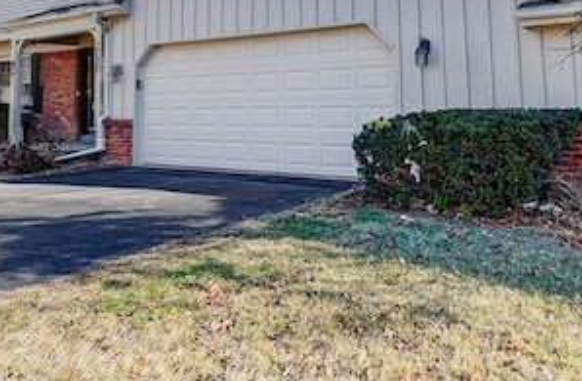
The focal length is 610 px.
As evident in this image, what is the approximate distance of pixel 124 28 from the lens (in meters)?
11.2

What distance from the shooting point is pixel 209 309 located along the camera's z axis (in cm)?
378

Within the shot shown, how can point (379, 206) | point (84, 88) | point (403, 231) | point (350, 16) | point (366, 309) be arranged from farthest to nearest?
point (84, 88) > point (350, 16) > point (379, 206) > point (403, 231) > point (366, 309)

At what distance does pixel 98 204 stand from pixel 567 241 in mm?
5010

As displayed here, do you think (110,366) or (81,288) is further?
(81,288)

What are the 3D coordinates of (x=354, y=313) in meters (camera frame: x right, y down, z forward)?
(0.36, 0.70, 3.76)

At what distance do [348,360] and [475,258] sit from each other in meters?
2.15

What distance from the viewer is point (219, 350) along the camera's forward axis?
326 cm

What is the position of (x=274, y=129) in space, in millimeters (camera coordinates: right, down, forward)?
(-285, -1000, 9795)

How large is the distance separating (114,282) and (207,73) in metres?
6.66

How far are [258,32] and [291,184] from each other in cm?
266

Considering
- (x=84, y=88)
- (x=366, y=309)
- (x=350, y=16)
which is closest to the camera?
(x=366, y=309)

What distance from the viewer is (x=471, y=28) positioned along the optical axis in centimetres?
793

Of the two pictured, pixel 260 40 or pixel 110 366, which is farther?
pixel 260 40

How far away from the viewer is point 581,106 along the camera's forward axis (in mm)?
7387

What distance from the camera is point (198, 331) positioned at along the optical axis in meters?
3.48

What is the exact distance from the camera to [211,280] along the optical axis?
4.30 m

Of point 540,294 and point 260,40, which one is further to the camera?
point 260,40

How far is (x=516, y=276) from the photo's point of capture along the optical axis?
4.61 meters

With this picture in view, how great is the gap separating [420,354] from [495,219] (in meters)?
3.46

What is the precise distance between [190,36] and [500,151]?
6.01 meters

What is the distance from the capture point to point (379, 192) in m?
7.09

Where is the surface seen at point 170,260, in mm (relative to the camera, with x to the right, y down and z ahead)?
(-946, 530, 4800)
